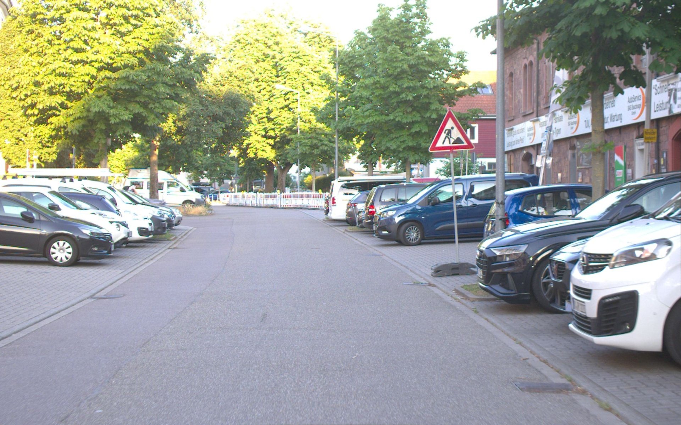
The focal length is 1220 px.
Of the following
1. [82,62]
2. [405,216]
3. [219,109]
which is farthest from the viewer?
[219,109]

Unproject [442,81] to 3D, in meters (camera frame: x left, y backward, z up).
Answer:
(-3.53, -41.13, 4.25)

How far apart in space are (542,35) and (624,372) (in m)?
10.7

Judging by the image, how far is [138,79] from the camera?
35.7 meters

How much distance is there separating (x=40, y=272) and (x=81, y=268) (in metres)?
1.46

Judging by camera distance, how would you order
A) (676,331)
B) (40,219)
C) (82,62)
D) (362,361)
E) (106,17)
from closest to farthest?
(676,331) → (362,361) → (40,219) → (82,62) → (106,17)

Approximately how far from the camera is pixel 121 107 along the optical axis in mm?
35431

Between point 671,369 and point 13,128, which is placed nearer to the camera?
point 671,369

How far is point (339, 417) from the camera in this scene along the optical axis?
818 centimetres

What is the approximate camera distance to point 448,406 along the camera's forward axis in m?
8.68

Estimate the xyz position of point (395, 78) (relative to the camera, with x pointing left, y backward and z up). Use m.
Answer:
(-1.97, -41.71, 4.43)

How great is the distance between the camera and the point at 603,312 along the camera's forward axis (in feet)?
33.8

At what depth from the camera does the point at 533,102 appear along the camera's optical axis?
52188mm

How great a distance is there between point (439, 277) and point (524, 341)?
900cm

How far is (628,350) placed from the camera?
37.8 ft

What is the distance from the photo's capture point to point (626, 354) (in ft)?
37.1

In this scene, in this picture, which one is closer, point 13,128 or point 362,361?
point 362,361

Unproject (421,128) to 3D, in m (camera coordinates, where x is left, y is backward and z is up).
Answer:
(-2.90, -42.47, 2.77)

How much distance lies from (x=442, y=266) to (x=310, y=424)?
16585mm

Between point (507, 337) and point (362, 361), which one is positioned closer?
point (362, 361)

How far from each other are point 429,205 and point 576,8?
14.5m

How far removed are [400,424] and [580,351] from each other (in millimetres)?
4182

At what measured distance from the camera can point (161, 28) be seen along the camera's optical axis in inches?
1462
